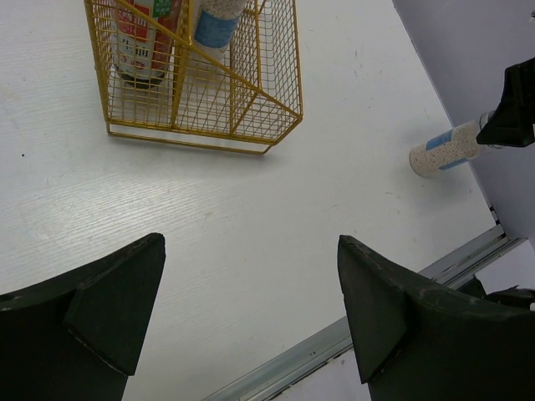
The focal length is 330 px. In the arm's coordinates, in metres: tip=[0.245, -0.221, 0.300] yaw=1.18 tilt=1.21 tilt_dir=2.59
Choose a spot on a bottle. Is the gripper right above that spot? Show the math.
Bottle: pixel (142, 48)
Where the gripper would land: (165, 279)
Gap right in the picture ≈ -0.060 m
Gap up in the picture ≈ 0.219 m
Picture right, in the arm's axes = (cos(yaw), sin(yaw)) = (cos(1.18), sin(1.18)) = (0.381, 0.925)
Picture up, in the arm's axes = (-sin(yaw), cos(yaw)) = (-0.925, 0.381)
Move = gap right × picture right + gap up × picture up = -0.060 × (0.381, 0.925) + 0.219 × (-0.925, 0.381) = (-0.225, 0.028) m
Target = tip + move = (0.245, -0.221) + (-0.225, 0.028) = (0.020, -0.193) m
Distance to move = √((-0.225)² + 0.028²) = 0.227 m
Lined up (within 0.02 m)? 0.227 ≥ 0.02, so no
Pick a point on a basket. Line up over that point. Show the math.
Basket: pixel (185, 114)
Where the gripper would land: (165, 279)
Gap right in the picture ≈ 0.004 m
Gap up in the picture ≈ 0.222 m
Picture right, in the arm's axes = (cos(yaw), sin(yaw)) = (cos(1.18), sin(1.18)) = (0.381, 0.925)
Picture up, in the arm's axes = (-sin(yaw), cos(yaw)) = (-0.925, 0.381)
Move = gap right × picture right + gap up × picture up = 0.004 × (0.381, 0.925) + 0.222 × (-0.925, 0.381) = (-0.204, 0.088) m
Target = tip + move = (0.245, -0.221) + (-0.204, 0.088) = (0.041, -0.133) m
Distance to move = √((-0.204)² + 0.088²) = 0.222 m
Already lined up (within 0.02 m)? 0.222 ≥ 0.02, so no
